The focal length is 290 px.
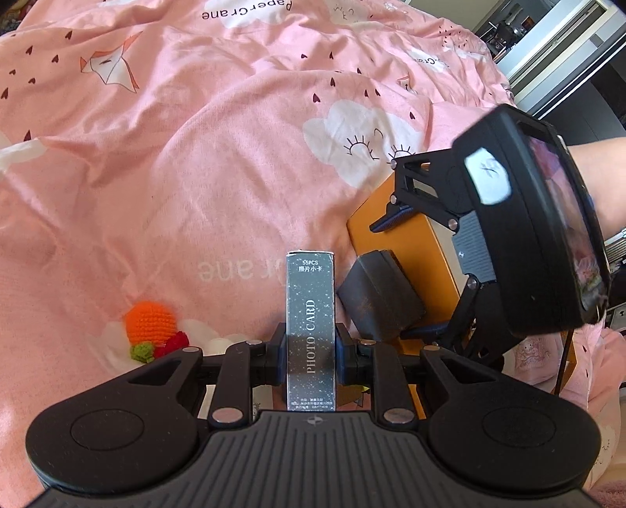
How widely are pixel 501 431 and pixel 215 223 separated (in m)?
0.23

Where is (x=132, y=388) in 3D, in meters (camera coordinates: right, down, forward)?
(-0.049, 0.034, 0.061)

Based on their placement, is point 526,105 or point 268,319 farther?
point 526,105

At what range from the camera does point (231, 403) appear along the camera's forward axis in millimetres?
64

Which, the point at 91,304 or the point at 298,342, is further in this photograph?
the point at 91,304

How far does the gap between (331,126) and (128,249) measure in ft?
0.85

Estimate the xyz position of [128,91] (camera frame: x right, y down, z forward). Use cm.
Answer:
(-20.5, -18.7, 23.2)

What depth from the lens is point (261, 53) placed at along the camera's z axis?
36.1 cm

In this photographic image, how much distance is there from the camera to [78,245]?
0.16 metres

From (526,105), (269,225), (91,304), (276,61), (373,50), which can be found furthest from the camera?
(526,105)

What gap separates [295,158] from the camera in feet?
0.94

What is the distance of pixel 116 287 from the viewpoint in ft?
0.61

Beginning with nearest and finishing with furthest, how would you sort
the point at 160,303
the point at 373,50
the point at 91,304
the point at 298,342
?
1. the point at 298,342
2. the point at 91,304
3. the point at 160,303
4. the point at 373,50

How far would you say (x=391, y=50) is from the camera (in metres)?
0.53

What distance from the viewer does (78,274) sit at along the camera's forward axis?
155 millimetres

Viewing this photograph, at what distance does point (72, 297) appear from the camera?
0.14m

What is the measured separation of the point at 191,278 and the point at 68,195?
0.416 ft

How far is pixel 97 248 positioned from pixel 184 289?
0.265 ft

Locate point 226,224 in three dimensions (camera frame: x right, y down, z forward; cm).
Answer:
(-7.4, -3.1, 23.7)

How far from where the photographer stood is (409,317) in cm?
21.8

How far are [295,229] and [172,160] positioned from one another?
0.440 ft

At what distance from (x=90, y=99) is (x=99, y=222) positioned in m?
0.15

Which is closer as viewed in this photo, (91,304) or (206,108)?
(91,304)
